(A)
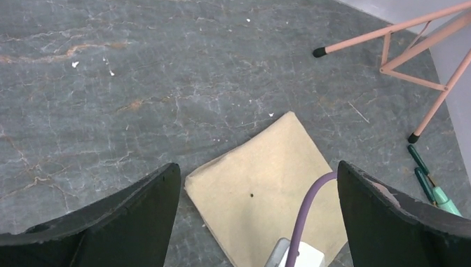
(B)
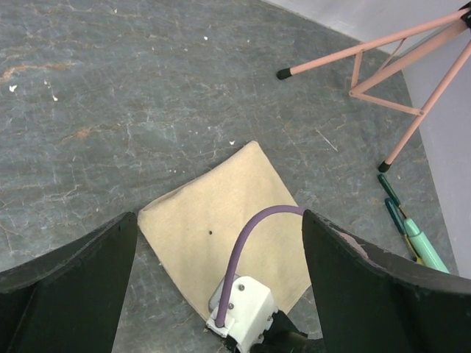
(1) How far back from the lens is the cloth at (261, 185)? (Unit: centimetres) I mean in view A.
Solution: about 48.4 cm
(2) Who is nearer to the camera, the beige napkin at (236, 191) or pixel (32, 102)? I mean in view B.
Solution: pixel (32, 102)
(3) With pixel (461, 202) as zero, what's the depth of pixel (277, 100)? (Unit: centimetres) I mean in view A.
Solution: about -13.7 cm
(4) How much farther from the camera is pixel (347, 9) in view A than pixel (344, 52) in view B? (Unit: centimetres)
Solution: 18.1 cm
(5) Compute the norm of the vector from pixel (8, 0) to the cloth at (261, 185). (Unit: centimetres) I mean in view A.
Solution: about 43.8 cm
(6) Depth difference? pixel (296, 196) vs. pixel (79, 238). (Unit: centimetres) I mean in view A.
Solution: about 44.1 cm
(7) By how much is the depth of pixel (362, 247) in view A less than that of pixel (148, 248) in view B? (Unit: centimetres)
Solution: 30.3 cm
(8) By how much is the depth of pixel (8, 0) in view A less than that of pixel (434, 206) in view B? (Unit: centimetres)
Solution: 37.1 cm
